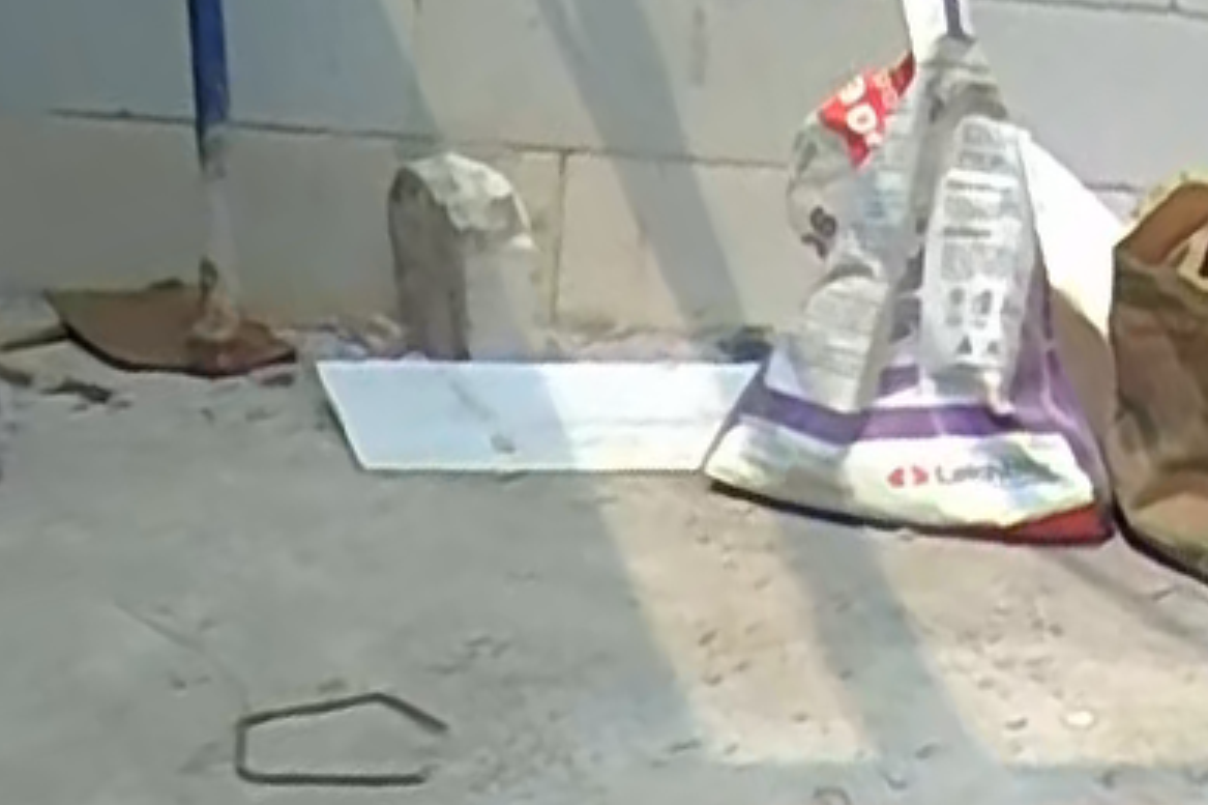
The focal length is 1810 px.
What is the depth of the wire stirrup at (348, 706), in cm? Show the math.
Edges: (232, 734), (447, 734)
True span ≈ 11.7 cm
Apparent span = 447 - 232 = 215 px
Distance from the camera = focal length · true span / apparent span = 1810 · 11.7 / 215 = 98.5 cm
